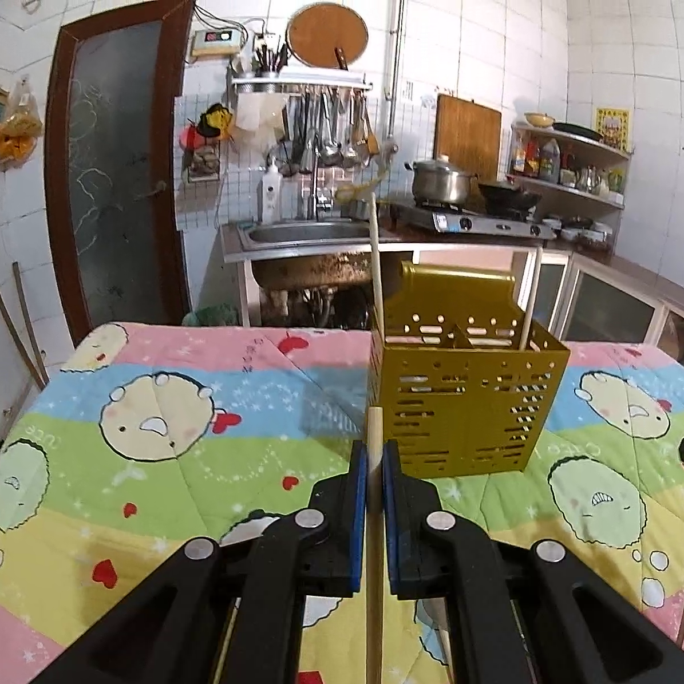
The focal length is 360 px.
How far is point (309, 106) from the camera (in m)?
1.134
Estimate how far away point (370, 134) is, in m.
1.298
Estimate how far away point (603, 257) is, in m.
1.483
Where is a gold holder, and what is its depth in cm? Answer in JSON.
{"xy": [465, 400], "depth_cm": 25.5}
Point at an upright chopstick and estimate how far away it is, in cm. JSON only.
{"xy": [374, 572], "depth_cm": 10.0}
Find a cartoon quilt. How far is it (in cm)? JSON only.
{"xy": [173, 435], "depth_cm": 30.2}
